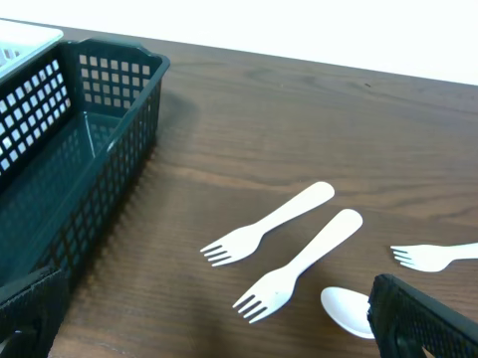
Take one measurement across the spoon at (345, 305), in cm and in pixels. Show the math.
Actual size ~ 3.3 cm
Edges: (343, 288), (349, 332)
Size in the image = sqrt((349 - 343)**2 + (332 - 288)**2) = 44 px
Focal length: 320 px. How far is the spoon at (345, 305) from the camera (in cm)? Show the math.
Distance = focal length * actual size / size in the image = 320 * 3.3 / 44 = 24.0 cm
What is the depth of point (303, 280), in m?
0.258
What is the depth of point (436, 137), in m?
0.425
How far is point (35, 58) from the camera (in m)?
0.306
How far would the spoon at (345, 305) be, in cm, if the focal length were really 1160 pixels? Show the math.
Distance = focal length * actual size / size in the image = 1160 * 3.3 / 44 = 87.0 cm
